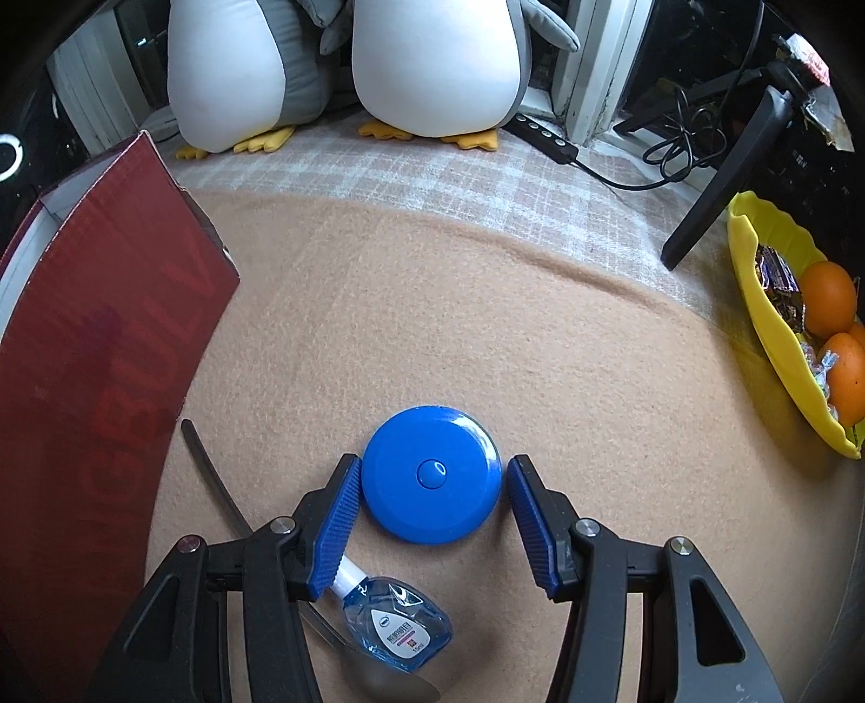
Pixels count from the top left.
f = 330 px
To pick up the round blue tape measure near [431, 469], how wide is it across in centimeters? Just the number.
4.9
